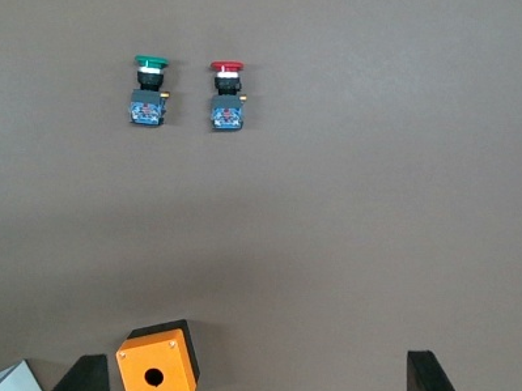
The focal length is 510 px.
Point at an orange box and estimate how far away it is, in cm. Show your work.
Pixel: (156, 358)
Opposite edges: (122, 375), (195, 358)
Size in the image = √((195 − 122)² + (375 − 358)²) = 75 px
Real size ≈ 8.4 cm
Depth = focal length × real size / size in the image = 510 × 8.4 / 75 = 57.1 cm
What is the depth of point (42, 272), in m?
0.628
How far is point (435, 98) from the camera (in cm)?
61.5
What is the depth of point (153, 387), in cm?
58.2
